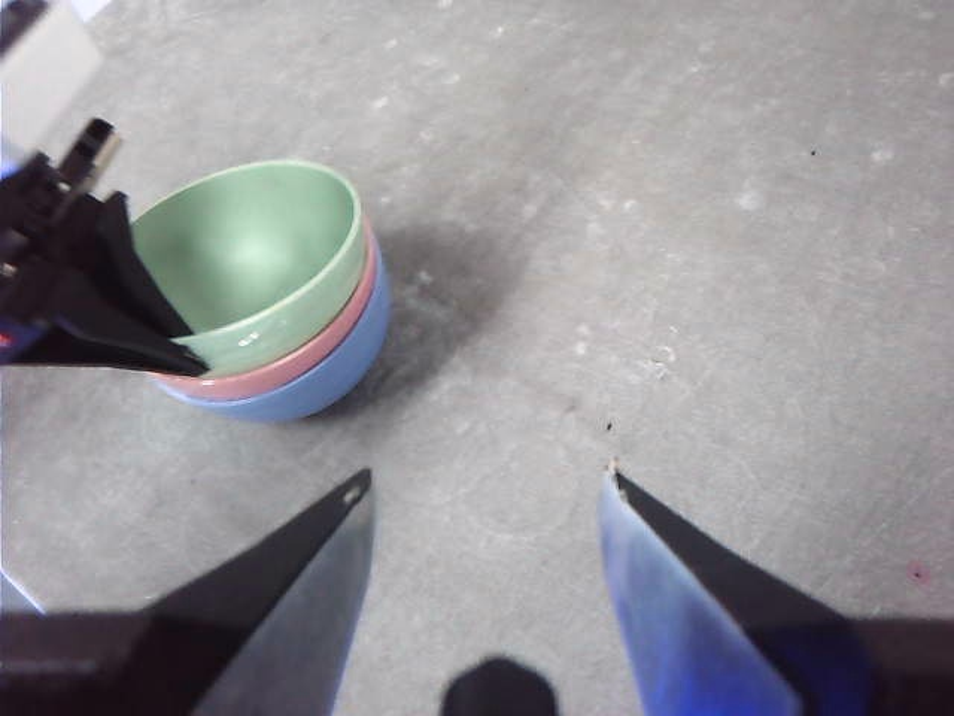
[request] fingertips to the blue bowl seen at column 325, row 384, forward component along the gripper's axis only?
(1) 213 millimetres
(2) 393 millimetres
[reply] 1
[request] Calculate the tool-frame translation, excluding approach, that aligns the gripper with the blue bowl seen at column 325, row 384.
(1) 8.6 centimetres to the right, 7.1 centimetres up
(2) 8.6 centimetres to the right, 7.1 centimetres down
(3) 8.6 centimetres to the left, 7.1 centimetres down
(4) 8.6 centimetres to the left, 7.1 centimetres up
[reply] 3
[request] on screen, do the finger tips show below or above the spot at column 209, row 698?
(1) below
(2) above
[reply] 2
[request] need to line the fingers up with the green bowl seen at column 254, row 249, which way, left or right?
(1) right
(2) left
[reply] 2
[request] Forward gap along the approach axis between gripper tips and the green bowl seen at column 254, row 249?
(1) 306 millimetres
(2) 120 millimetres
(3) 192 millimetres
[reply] 1
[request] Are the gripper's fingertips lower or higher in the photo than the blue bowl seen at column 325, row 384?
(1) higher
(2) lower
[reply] 2
